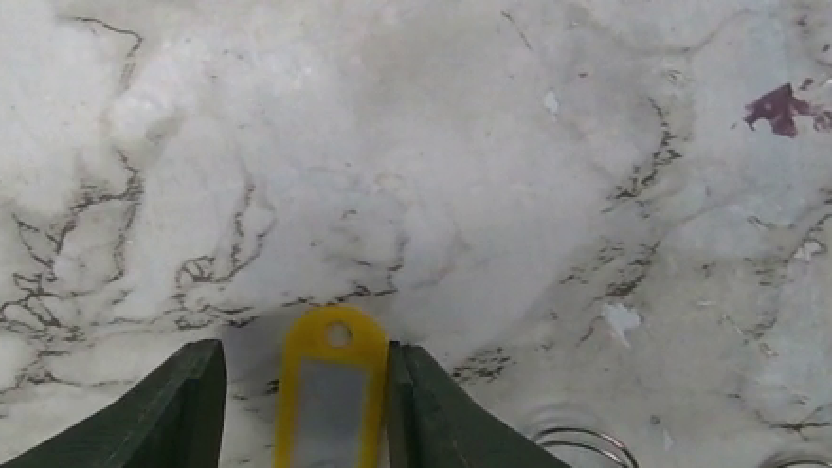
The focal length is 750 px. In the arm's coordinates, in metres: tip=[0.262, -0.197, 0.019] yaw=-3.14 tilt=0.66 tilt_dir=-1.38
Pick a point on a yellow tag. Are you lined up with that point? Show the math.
Yellow tag: at (332, 406)
Spot straight below the gripper: (309, 351)
Gap right in the image: about 0.005 m
Gap up in the image: about -0.012 m
Image right, in the arm's axes = (cos(yaw), sin(yaw)) = (cos(-3.14), sin(-3.14)) = (-1.000, -0.002)
Image up, in the arm's axes = (-sin(yaw), cos(yaw)) = (0.002, -1.000)
Move = gap right * image right + gap up * image up = 0.005 * (-1.000, -0.002) + (-0.012) * (0.002, -1.000) = (-0.005, 0.012) m
Target = tip + move = (0.262, -0.197) + (-0.005, 0.012) = (0.257, -0.185) m
Length of the move = sqrt((-0.005)^2 + 0.012^2) = 0.013 m
Lined up (within 0.02 m)? 0.013 < 0.02, so yes
